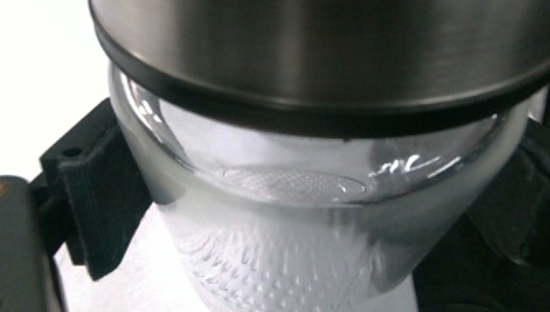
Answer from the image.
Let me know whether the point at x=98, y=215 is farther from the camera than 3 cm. yep
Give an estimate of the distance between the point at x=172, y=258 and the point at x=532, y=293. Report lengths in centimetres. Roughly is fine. 22 cm
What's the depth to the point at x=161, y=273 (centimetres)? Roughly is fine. 20 cm
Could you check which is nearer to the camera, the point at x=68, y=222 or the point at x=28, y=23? the point at x=68, y=222
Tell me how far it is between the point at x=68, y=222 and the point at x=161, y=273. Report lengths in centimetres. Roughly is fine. 14 cm
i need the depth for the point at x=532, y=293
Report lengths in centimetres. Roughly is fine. 22 cm
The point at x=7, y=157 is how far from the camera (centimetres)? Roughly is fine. 24 cm
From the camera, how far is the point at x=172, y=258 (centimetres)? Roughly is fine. 21 cm
